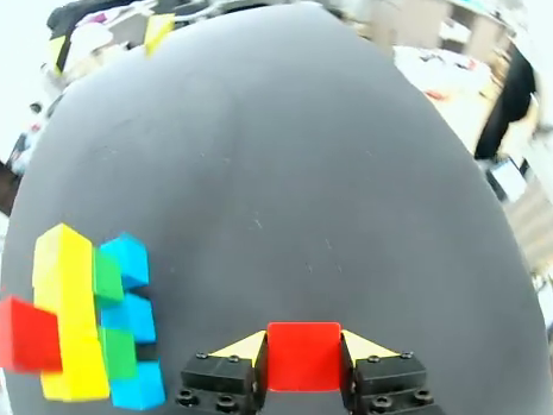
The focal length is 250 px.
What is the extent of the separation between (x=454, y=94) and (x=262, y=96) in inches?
79.63

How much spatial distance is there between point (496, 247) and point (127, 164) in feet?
1.25

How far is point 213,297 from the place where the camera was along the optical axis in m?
0.17

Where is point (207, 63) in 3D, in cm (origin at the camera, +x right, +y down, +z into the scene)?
(-11.0, -22.5, 33.3)

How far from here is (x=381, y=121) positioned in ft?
0.78

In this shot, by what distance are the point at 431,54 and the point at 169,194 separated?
6.854 ft

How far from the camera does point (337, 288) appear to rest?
6.33 inches

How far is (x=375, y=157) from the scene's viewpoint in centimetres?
21.3

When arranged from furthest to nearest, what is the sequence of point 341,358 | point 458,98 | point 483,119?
point 458,98 → point 483,119 → point 341,358

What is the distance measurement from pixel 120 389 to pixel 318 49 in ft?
1.47

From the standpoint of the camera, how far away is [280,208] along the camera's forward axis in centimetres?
19.5

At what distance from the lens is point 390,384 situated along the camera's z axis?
56 millimetres

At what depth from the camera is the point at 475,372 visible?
112mm

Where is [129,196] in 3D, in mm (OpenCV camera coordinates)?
(-148, -15, 221)

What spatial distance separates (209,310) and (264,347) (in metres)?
0.08

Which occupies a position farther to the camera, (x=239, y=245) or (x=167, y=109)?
(x=167, y=109)

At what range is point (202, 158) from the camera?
231 millimetres

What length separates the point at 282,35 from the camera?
0.36 metres

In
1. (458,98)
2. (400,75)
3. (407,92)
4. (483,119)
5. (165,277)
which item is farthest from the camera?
(458,98)

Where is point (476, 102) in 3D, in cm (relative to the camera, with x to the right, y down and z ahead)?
(158.7, -94.5, 144.5)

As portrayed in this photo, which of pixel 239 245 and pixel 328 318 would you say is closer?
pixel 328 318

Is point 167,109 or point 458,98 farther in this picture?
point 458,98

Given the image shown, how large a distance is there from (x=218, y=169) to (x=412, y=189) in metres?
0.17
